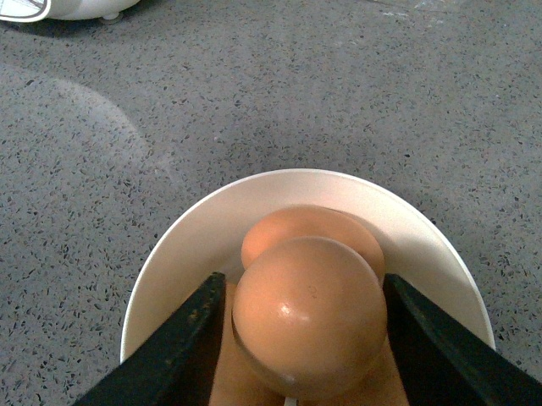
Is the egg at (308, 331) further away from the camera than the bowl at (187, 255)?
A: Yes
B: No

B

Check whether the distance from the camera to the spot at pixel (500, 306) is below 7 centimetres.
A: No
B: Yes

A

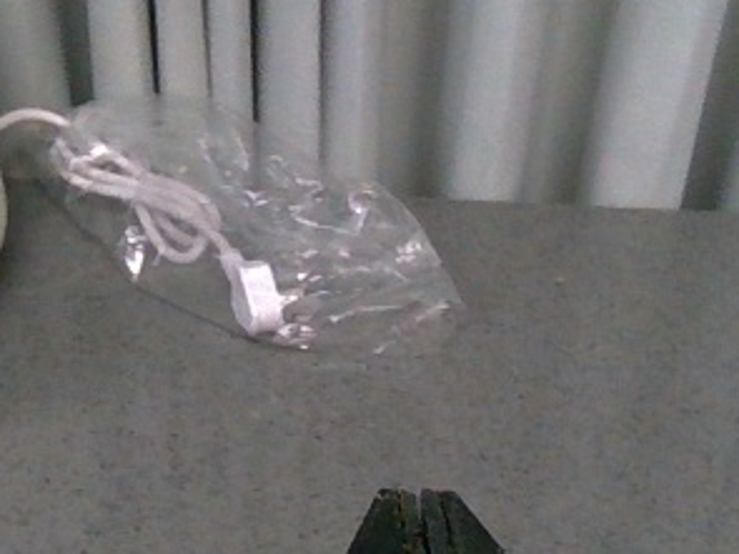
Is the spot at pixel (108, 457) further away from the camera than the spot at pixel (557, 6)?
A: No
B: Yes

A

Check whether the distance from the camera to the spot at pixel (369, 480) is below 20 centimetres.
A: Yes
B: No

B

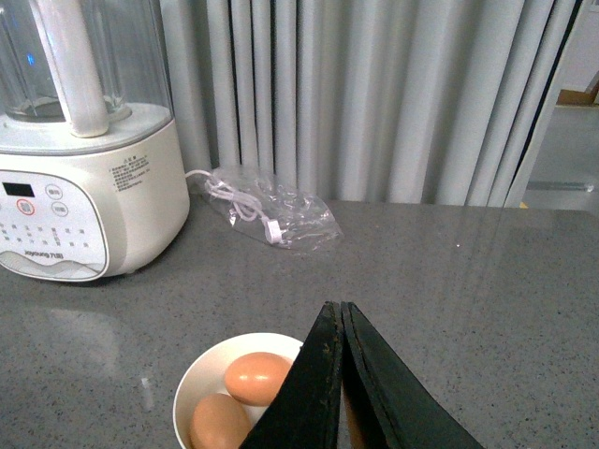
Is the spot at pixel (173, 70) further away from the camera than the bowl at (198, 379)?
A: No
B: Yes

B

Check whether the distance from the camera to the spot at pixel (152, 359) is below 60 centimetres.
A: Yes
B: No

A

